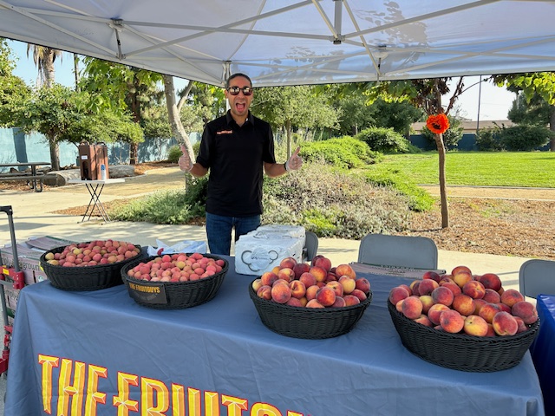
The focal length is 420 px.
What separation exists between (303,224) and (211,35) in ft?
13.2

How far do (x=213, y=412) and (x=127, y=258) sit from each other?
944 millimetres

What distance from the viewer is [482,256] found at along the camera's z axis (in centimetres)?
550

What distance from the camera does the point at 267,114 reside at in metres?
11.2

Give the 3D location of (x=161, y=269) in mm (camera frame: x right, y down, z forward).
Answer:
(-523, 276, 1888)

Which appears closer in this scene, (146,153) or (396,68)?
(396,68)

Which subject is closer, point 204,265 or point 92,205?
point 204,265

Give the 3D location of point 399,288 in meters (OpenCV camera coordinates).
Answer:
(0.44, 0.29, 1.50)

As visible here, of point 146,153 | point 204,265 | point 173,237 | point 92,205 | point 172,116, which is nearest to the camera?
point 204,265

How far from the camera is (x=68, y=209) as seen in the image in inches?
369

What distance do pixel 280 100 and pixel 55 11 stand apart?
825 cm

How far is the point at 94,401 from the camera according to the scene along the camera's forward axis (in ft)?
5.95

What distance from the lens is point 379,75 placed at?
4582 millimetres

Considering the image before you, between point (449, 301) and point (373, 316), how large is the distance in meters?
0.43

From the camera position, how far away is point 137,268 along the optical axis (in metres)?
1.90

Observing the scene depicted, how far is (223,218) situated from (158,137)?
25.7 m

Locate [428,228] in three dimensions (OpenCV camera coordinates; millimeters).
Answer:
(2615, 352, 7227)

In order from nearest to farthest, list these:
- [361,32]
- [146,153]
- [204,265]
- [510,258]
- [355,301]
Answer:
[355,301]
[204,265]
[361,32]
[510,258]
[146,153]

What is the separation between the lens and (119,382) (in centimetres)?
179

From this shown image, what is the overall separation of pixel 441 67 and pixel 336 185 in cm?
502

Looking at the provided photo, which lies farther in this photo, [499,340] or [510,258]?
[510,258]

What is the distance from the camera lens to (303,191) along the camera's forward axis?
29.1 ft

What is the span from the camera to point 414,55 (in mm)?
4223
